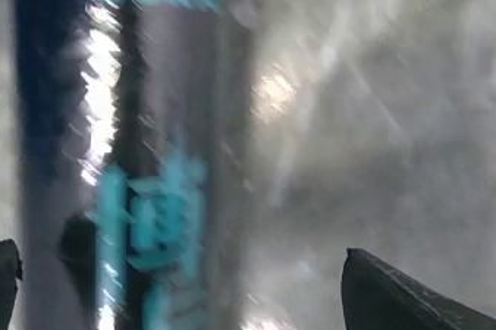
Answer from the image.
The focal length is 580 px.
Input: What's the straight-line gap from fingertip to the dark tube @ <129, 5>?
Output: 6.6 centimeters
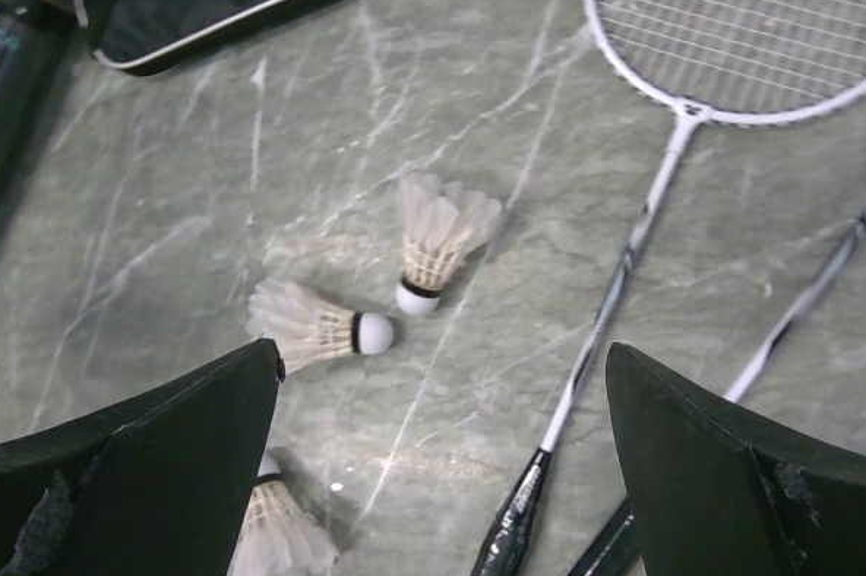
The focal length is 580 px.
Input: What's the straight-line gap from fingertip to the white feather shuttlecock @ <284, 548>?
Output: 25.2 centimeters
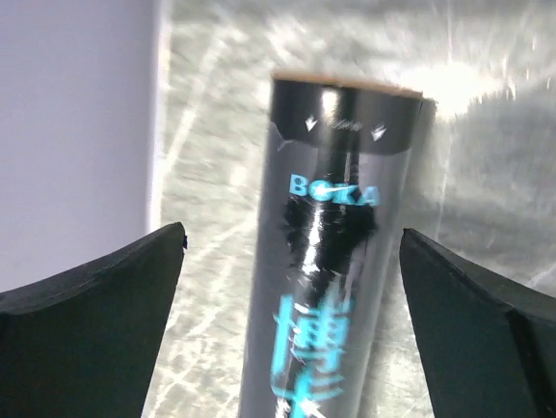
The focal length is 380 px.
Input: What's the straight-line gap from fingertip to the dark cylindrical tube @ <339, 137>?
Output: 4.3 centimeters
